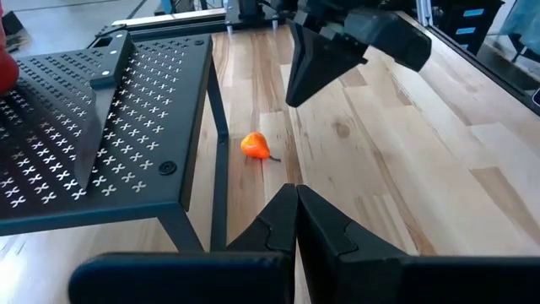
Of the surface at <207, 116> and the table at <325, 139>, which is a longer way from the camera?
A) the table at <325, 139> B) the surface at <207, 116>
B)
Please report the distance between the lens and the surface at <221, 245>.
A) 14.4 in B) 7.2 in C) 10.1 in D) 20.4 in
C)
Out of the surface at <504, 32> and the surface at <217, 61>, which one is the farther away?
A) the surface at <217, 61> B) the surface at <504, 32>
B)
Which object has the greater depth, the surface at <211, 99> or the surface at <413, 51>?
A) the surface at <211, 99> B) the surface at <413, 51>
A)
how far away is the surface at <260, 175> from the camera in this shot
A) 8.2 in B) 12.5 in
B)
